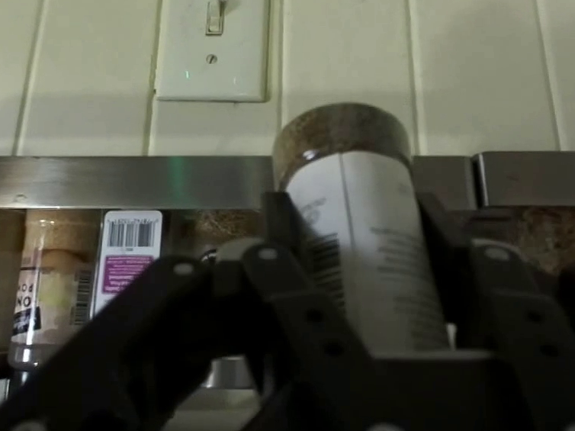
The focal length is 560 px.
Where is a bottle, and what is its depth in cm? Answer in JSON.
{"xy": [385, 275], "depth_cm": 13.4}
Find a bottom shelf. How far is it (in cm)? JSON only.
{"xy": [42, 183], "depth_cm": 25.1}
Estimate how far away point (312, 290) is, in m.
0.109
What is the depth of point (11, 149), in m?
0.353
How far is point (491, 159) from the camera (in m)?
0.241
